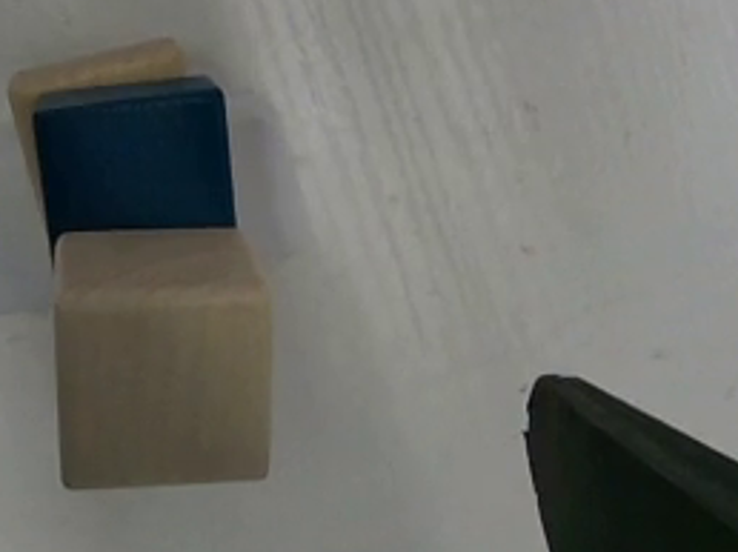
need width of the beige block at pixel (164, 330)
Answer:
2.8 centimetres
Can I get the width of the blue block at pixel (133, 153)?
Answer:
2.8 centimetres
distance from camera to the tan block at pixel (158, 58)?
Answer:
19.3 centimetres
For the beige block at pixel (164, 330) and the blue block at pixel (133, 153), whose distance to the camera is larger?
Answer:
the blue block
